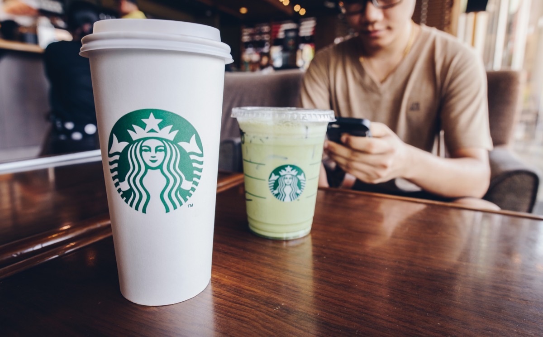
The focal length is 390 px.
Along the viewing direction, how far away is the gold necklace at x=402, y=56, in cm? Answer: 80.8 centimetres
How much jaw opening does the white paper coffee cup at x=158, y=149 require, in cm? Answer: 7.6 centimetres
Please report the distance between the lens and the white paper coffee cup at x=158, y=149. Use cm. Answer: 25.0 centimetres
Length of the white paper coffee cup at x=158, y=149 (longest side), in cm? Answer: 18.7 centimetres
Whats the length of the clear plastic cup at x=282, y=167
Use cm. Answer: 12.6 centimetres
